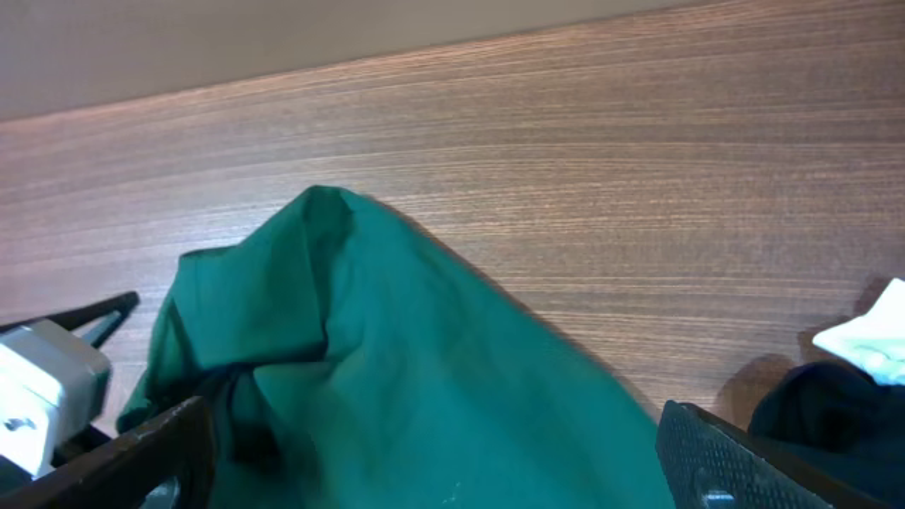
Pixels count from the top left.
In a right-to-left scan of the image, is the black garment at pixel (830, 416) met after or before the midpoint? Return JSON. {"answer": "before"}
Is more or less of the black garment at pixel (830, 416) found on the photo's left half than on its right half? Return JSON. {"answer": "less"}
